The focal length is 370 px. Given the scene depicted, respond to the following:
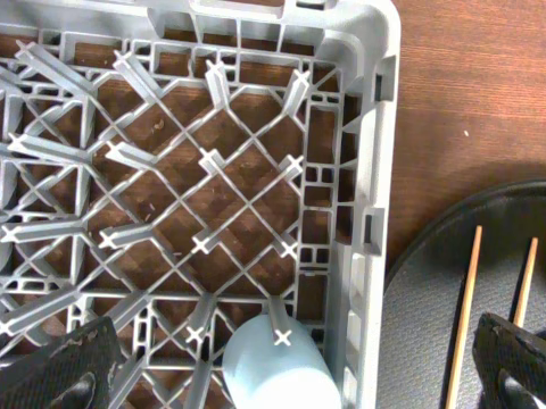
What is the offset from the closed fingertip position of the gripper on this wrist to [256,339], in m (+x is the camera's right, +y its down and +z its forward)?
(-0.017, 0.062, 0.168)

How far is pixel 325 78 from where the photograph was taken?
305 millimetres

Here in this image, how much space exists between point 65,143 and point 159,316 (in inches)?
6.11

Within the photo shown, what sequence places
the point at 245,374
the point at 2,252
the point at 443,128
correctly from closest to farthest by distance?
1. the point at 245,374
2. the point at 2,252
3. the point at 443,128

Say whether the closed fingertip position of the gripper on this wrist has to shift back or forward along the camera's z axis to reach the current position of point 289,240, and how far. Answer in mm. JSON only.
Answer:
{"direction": "forward", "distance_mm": 212}

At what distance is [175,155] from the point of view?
0.310 metres

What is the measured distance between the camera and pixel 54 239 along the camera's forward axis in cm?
29.6

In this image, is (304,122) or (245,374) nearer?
(245,374)

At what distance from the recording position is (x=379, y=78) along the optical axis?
0.232 meters

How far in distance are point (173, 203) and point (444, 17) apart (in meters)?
0.295

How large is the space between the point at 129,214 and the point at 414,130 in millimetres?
255

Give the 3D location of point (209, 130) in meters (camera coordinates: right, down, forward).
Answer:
(-0.052, -0.062, 0.311)

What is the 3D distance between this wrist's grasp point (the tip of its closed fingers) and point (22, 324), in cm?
20.9

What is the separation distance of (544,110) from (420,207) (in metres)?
0.158

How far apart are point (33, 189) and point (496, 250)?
0.395 meters

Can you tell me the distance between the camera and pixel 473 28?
13.03 inches

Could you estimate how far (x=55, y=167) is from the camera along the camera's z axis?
30.1 centimetres

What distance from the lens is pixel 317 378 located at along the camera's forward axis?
0.217 m

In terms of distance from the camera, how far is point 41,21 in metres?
0.282

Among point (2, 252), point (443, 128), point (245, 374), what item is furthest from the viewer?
point (443, 128)

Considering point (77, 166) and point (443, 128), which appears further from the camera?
point (443, 128)

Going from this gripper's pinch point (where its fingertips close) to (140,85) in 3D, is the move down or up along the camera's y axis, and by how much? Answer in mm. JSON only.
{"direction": "up", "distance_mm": 117}

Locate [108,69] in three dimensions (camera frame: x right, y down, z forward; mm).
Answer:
(-129, -106, 300)

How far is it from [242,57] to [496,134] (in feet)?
0.794

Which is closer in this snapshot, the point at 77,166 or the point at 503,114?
the point at 77,166

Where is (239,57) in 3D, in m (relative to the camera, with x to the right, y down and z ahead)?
(-0.027, -0.119, 0.300)

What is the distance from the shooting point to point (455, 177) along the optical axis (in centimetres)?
32.8
